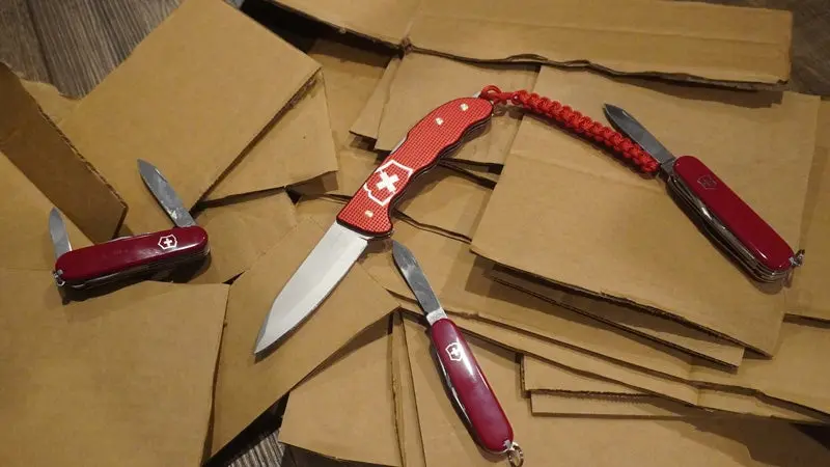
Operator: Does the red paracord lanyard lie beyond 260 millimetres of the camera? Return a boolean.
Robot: true
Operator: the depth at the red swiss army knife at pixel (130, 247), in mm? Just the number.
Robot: 575
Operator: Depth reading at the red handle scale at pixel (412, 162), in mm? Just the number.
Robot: 597
